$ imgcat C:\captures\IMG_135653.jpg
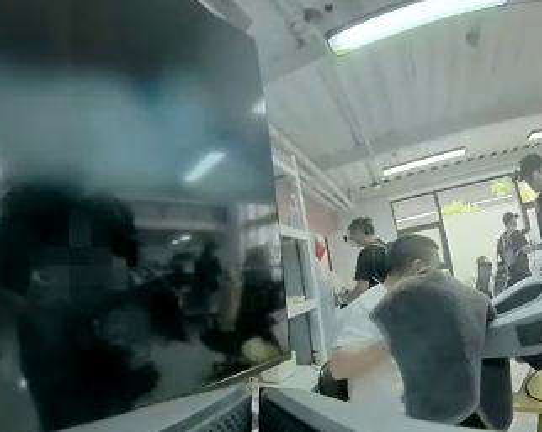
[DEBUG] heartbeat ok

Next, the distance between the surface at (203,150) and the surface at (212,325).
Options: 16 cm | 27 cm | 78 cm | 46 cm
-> 27 cm
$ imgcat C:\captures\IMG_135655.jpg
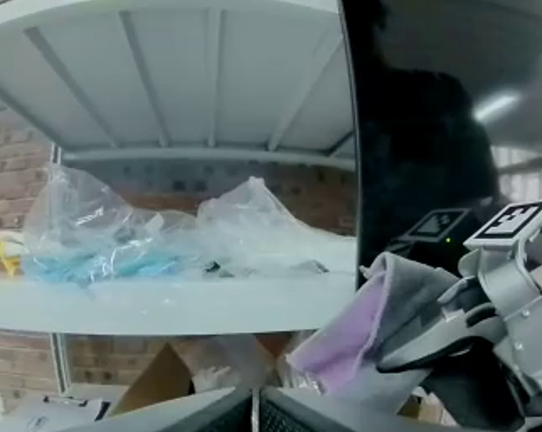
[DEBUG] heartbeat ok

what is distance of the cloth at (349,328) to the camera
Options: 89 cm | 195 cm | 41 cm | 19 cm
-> 19 cm
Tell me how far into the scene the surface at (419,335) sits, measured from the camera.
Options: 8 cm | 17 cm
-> 17 cm
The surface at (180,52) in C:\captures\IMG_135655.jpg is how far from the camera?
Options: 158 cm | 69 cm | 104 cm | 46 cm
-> 46 cm
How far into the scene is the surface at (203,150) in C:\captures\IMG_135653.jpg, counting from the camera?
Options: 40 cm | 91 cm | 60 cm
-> 40 cm
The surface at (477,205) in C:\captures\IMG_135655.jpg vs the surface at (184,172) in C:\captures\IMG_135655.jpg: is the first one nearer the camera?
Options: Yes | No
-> Yes
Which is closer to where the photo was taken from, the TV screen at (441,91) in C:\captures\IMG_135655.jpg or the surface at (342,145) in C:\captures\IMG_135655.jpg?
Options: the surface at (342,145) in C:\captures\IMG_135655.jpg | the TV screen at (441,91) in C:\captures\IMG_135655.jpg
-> the TV screen at (441,91) in C:\captures\IMG_135655.jpg
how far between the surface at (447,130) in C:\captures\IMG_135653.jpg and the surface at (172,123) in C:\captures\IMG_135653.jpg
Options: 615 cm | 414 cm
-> 414 cm
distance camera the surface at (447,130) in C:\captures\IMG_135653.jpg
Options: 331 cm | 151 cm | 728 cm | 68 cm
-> 331 cm
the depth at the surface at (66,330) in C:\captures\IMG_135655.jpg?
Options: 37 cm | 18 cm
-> 18 cm
